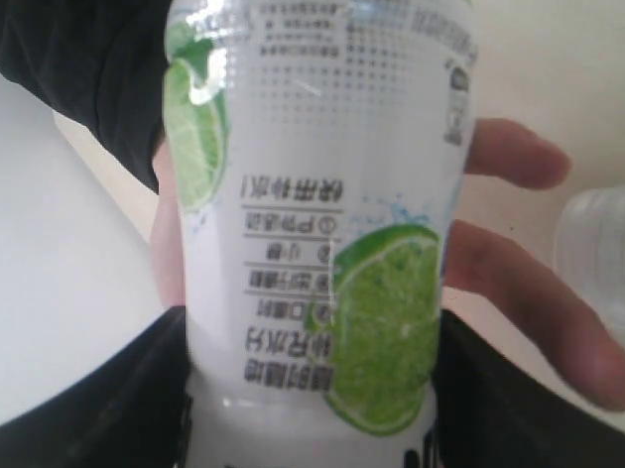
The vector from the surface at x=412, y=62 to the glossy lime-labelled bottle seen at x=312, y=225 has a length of 3.3 cm.
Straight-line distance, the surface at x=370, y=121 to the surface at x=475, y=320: 17.9 cm.
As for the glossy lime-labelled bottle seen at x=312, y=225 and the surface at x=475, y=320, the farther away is the surface at x=475, y=320.
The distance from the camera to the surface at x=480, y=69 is 18.0 cm.
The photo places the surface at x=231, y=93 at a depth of 8.3 cm.
